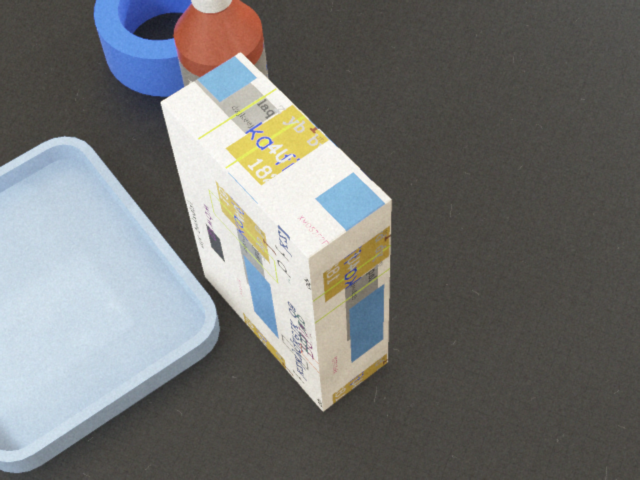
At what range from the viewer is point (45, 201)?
0.910 meters

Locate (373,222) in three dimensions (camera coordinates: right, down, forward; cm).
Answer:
(3.1, -1.0, 65.0)

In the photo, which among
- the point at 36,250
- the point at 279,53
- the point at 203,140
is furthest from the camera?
the point at 279,53

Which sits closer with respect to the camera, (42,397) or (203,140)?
(203,140)

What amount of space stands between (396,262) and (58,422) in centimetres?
27.7

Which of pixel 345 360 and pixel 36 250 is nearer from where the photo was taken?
pixel 345 360

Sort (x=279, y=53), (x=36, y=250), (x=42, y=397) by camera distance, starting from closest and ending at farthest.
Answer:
(x=42, y=397), (x=36, y=250), (x=279, y=53)

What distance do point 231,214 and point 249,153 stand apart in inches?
2.14

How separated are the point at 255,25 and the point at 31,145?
9.07 inches

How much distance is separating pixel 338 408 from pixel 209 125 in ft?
0.798

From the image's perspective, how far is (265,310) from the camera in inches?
30.52

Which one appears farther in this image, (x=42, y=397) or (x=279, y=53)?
(x=279, y=53)

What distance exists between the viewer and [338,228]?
0.636 metres

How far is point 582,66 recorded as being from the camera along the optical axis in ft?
3.165

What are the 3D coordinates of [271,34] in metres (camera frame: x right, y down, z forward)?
(-0.043, -0.180, 0.998)

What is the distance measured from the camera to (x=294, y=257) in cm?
64.7

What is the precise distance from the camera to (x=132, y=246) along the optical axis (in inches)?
34.83

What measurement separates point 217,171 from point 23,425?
26.5cm

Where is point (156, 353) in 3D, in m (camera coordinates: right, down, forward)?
(-0.120, 0.083, 0.835)

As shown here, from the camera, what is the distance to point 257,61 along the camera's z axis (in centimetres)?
85.7

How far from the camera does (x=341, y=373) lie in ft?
2.560

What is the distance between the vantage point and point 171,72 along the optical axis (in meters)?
0.940

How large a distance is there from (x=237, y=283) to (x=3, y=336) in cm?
19.0
